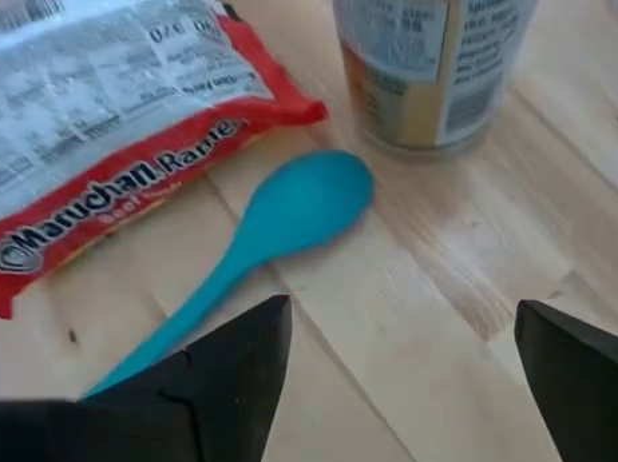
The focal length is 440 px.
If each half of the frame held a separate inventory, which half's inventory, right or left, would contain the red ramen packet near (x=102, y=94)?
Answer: left
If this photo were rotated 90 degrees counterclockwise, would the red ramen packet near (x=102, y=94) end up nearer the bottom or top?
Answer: bottom
